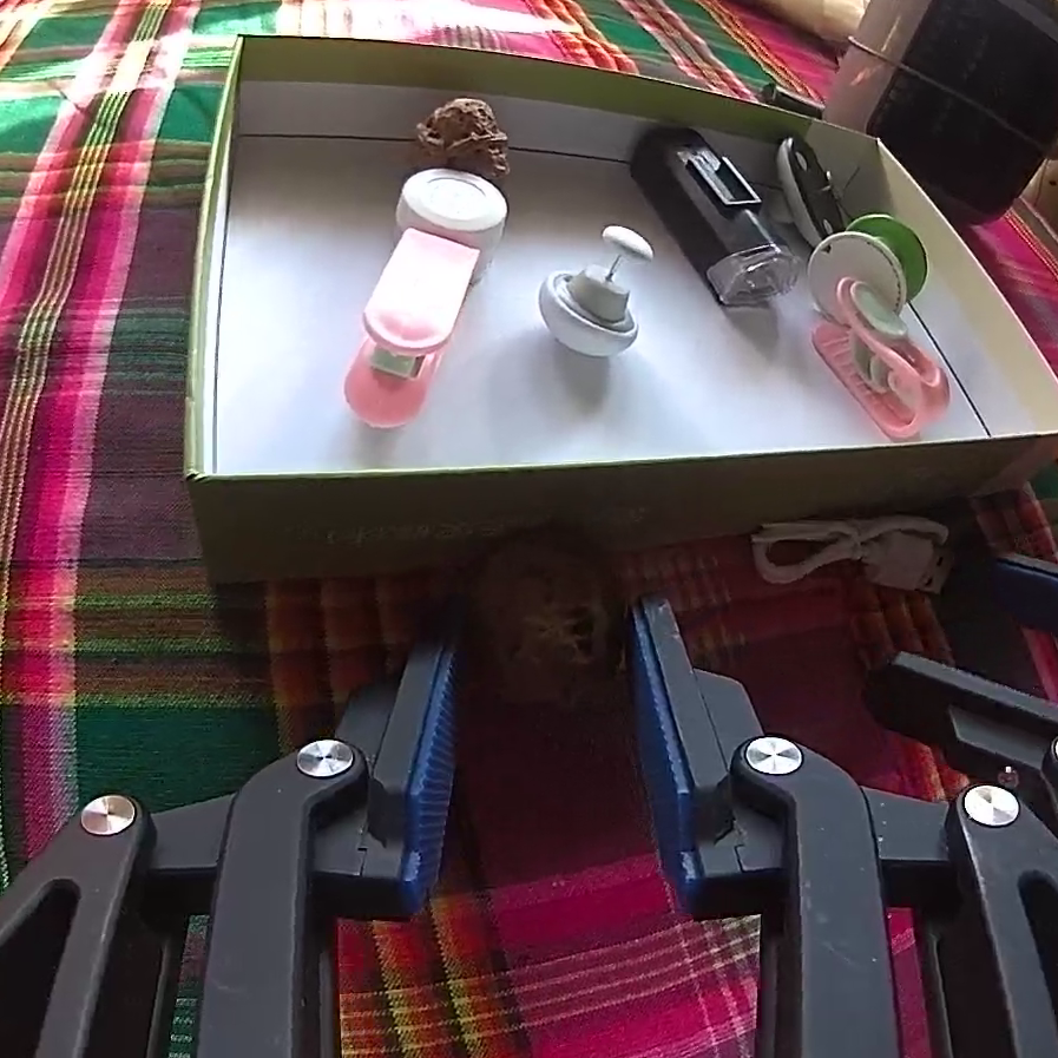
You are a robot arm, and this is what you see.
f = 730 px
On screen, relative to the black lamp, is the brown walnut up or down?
Down
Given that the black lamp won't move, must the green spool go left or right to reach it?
Left
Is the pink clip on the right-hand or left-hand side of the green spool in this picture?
Left
